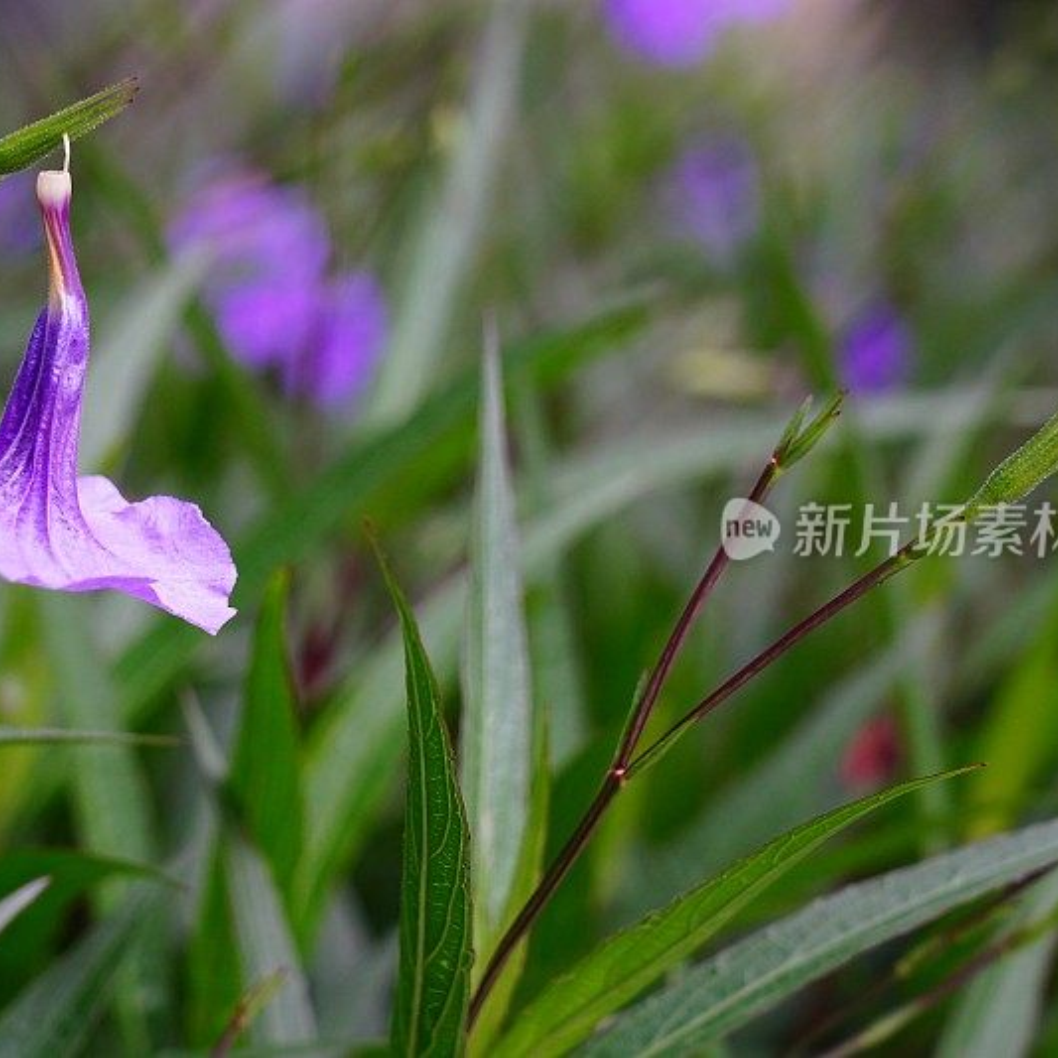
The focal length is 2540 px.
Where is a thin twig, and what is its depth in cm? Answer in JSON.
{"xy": [665, 745], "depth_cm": 26.2}
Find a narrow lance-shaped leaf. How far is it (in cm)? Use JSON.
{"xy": [497, 675], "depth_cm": 31.0}
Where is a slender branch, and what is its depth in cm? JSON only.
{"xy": [614, 769], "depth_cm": 26.6}
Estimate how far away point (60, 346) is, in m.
0.259
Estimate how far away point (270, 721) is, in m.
0.345
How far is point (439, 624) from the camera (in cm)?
41.4
